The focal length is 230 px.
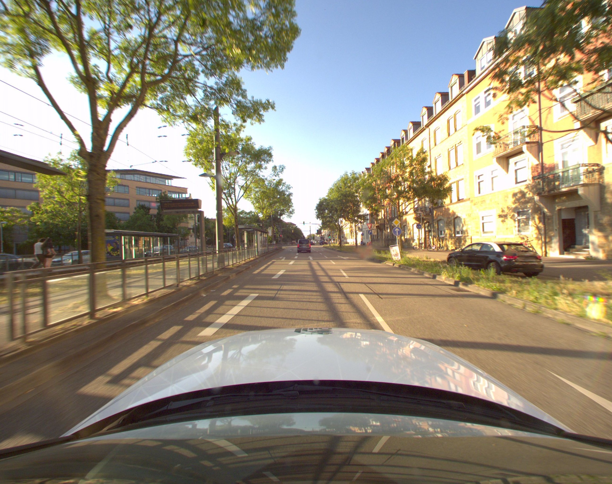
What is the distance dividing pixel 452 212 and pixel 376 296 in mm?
22406

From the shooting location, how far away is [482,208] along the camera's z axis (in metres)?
20.3

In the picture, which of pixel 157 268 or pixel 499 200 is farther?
pixel 499 200

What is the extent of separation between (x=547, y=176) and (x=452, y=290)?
47.8 ft

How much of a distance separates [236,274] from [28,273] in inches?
310

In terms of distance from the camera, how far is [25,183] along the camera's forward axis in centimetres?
4723

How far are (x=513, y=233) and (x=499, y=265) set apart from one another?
11909 mm

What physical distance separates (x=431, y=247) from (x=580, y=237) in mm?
11586

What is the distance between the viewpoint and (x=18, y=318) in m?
2.98

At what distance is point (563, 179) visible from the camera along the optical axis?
14.1 metres

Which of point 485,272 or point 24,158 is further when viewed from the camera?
point 485,272

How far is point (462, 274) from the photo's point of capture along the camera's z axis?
26.9 ft

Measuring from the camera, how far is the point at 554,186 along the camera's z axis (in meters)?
14.4

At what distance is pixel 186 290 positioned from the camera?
6.72 m

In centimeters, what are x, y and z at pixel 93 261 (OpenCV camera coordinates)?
(-460, 44, 486)

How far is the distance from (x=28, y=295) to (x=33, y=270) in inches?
12.7

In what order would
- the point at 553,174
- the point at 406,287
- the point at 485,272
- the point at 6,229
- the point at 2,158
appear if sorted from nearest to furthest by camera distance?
the point at 2,158 < the point at 406,287 < the point at 485,272 < the point at 553,174 < the point at 6,229

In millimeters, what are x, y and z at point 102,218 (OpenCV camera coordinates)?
(-4460, -481, 4910)

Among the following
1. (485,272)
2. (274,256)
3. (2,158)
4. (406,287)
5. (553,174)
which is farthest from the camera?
(274,256)

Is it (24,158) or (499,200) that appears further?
(499,200)

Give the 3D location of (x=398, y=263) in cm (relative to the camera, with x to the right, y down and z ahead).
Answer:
(534, 138, 1392)

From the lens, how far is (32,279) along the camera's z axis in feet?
10.0

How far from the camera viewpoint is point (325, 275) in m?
10.4
